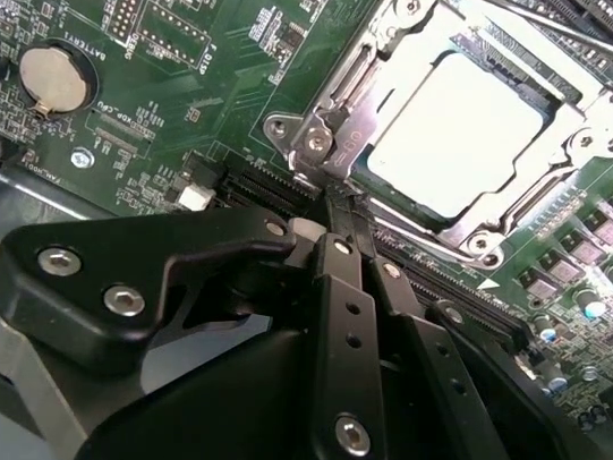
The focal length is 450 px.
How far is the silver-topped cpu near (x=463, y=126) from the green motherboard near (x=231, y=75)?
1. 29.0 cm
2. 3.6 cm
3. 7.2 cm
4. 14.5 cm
3.
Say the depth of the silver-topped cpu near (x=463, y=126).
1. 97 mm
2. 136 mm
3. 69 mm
2.
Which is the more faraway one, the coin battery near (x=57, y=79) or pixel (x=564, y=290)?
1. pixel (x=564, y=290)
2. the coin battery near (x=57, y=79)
1.
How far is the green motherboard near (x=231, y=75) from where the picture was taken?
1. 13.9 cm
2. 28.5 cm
1.
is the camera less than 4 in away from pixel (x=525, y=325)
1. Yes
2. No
2.
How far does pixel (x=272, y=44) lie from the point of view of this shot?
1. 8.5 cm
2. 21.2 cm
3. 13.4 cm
3.
